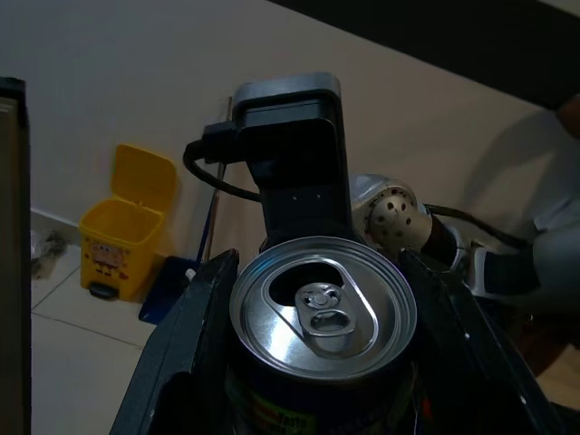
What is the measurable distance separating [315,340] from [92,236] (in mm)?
1046

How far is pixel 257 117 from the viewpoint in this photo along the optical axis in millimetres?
149

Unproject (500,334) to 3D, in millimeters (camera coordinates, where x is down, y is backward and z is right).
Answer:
(22, -68, 39)

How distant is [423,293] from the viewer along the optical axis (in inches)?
3.39

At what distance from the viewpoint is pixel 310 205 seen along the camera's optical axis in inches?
5.93

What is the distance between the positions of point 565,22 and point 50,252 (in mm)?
1518

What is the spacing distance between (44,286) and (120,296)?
20.2 cm

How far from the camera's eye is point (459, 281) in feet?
0.265

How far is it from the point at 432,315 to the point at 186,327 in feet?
0.171

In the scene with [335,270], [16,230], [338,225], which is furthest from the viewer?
[16,230]

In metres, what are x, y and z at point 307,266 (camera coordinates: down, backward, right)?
(0.012, -0.094, 0.003)

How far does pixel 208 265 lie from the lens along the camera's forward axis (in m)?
0.093

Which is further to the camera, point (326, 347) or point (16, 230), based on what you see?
point (16, 230)

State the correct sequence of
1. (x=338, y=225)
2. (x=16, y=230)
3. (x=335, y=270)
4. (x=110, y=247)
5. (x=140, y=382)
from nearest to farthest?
(x=140, y=382) → (x=335, y=270) → (x=338, y=225) → (x=16, y=230) → (x=110, y=247)

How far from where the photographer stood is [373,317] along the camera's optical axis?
80 millimetres

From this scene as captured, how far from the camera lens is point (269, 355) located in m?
0.073

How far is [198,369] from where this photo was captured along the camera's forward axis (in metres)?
0.064

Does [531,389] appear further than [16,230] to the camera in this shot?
No

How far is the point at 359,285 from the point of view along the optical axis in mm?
87

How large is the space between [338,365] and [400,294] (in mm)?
24

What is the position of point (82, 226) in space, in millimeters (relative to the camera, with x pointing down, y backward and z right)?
(17, -974, -577)

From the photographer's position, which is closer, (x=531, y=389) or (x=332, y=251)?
(x=531, y=389)
